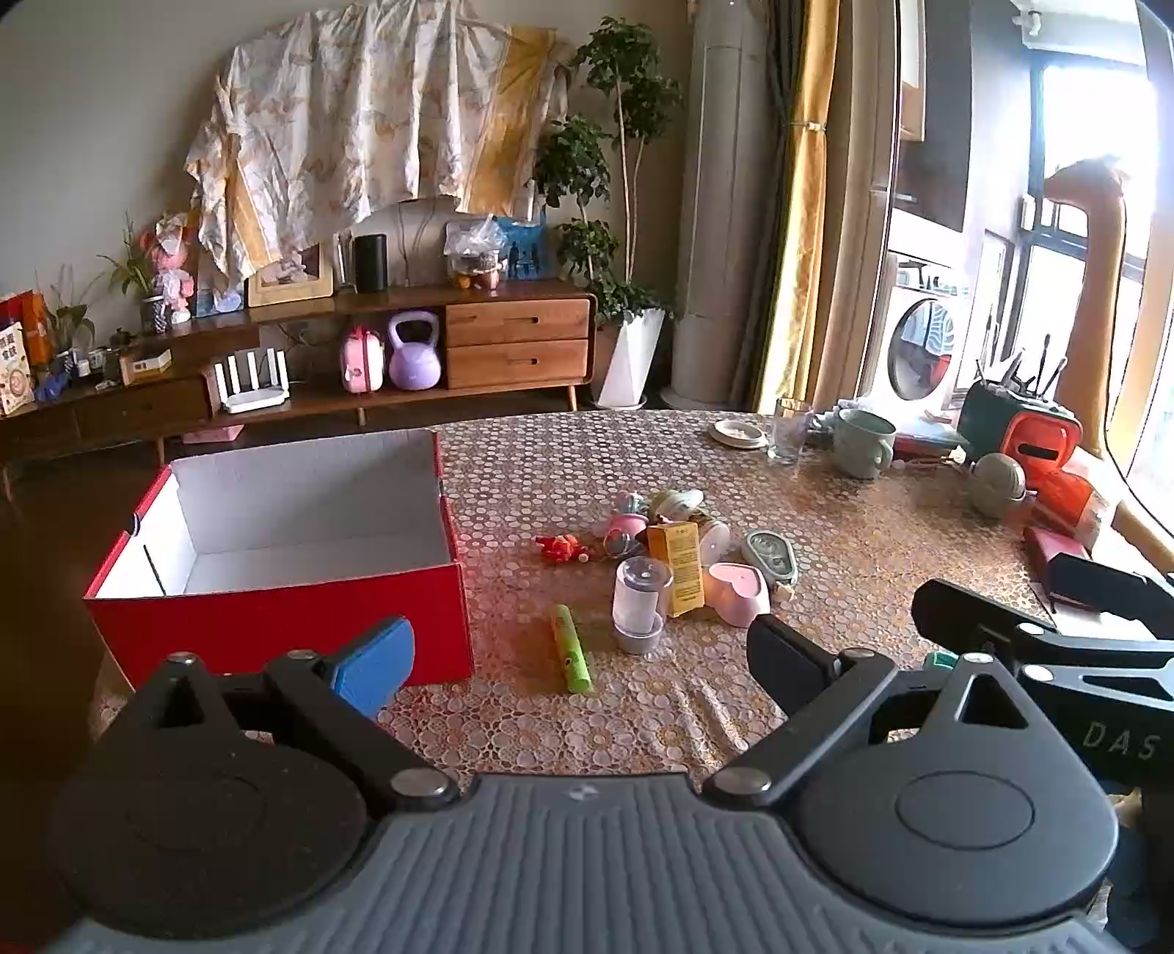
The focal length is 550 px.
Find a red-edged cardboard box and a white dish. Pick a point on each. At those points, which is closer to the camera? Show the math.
Red-edged cardboard box: pixel (254, 555), depth ≈ 47.3 cm
White dish: pixel (739, 435), depth ≈ 76.7 cm
Comparison: 47.3 < 76.7
Closer to the camera: red-edged cardboard box
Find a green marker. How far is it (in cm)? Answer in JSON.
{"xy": [577, 671], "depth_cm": 37.3}
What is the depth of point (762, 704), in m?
0.36
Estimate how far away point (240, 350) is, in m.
1.59
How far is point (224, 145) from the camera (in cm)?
127.1
